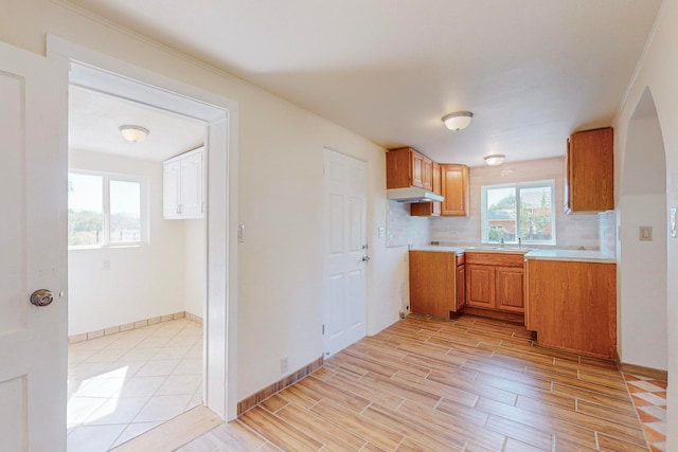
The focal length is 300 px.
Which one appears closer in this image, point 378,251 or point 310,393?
point 310,393

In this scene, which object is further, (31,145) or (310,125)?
(310,125)

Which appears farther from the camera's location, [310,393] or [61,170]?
[310,393]

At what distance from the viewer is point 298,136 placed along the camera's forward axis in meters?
2.55

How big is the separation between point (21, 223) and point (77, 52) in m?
0.81

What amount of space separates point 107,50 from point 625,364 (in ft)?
14.2

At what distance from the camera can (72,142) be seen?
3.18 m

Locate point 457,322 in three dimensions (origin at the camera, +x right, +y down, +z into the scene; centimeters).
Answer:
(159, 130, 404)

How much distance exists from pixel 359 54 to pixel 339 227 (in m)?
1.69

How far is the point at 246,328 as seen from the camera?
6.96ft

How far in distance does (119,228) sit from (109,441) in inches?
109

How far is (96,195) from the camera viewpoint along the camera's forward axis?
11.9 ft

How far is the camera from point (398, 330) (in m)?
3.68

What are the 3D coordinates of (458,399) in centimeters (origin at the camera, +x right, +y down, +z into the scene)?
(88, 129, 222)

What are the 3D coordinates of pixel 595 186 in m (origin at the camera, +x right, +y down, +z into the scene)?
(2.57, -0.39, 2.99)

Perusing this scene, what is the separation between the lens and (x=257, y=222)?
2203 millimetres

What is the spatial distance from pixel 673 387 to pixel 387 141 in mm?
2935

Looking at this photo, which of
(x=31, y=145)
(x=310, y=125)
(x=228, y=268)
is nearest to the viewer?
(x=31, y=145)

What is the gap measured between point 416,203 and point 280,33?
342 centimetres

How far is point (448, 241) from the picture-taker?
517cm

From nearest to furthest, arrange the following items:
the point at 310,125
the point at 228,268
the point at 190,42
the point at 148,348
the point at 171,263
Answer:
the point at 190,42, the point at 228,268, the point at 310,125, the point at 148,348, the point at 171,263

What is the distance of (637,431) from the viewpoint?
73.1 inches

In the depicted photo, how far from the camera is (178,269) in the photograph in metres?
4.24
